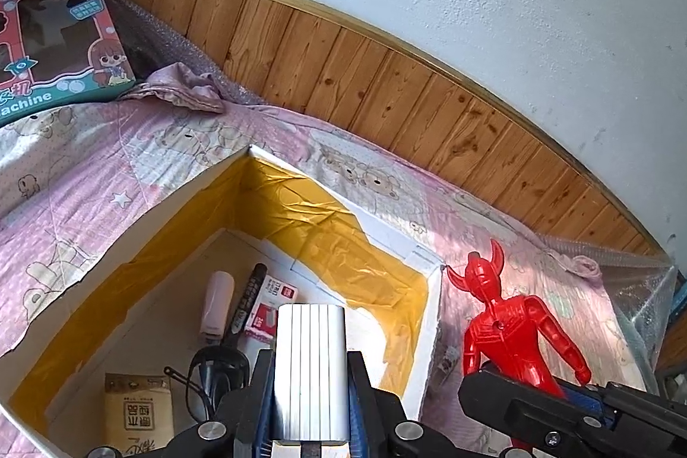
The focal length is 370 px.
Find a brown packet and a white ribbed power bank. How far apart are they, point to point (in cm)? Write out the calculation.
Brown packet: at (138, 410), depth ≈ 23.5 cm
White ribbed power bank: at (310, 369), depth ≈ 10.1 cm
Offset in the image plane ≈ 15.0 cm
Depth offset = 23.5 - 10.1 = 13.4 cm
Total distance = sqrt(offset in the image plane^2 + depth offset^2) = sqrt(15.0^2 + 13.4^2) = 20.1 cm
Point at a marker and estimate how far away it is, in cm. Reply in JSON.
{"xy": [250, 297], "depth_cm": 35.8}
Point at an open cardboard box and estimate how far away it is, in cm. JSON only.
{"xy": [167, 220], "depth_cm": 27.6}
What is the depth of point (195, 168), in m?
0.48
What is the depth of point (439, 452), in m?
0.07
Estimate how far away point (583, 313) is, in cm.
67.2
